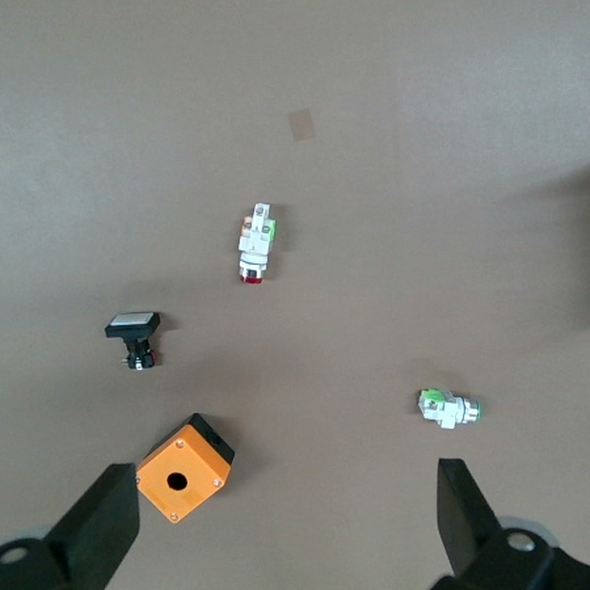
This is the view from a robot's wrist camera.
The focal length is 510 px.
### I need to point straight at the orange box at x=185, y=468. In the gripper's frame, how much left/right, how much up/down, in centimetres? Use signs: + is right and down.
-13.3, 16.4

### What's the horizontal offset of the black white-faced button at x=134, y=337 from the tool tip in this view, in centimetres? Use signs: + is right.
-18.9

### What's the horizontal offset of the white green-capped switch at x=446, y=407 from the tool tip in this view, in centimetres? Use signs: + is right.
14.2

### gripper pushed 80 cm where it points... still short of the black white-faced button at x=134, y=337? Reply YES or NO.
NO

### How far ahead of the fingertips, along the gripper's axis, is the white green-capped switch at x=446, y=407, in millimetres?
372

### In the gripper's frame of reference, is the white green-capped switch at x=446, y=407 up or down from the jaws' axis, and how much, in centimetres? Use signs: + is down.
10.6

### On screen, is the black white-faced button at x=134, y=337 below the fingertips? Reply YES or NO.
NO

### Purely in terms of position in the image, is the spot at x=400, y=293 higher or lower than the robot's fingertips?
higher

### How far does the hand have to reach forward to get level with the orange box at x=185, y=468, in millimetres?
349

